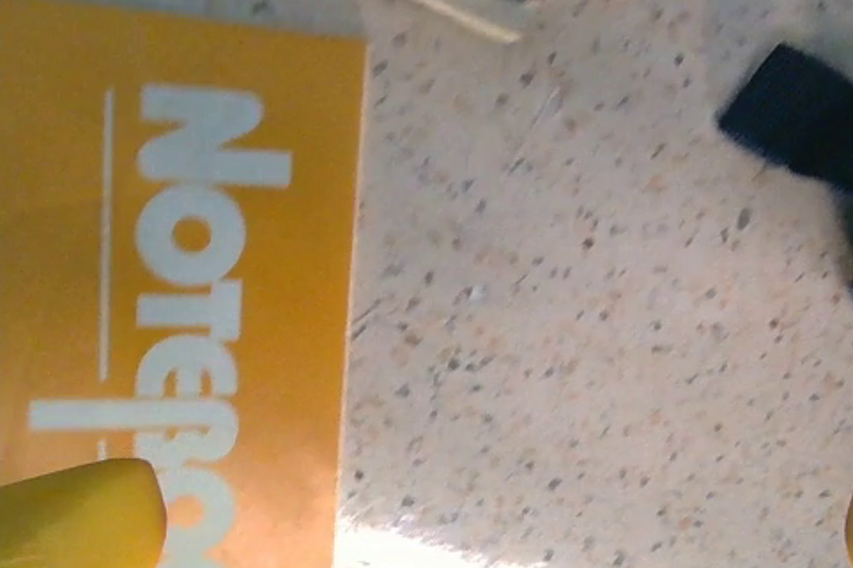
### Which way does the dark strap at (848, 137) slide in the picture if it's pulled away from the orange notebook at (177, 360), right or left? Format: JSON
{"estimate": "right"}

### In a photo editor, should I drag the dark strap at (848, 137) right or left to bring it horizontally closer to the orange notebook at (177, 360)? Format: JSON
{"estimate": "left"}

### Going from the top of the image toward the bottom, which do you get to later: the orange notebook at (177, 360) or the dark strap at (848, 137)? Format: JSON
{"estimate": "the orange notebook"}

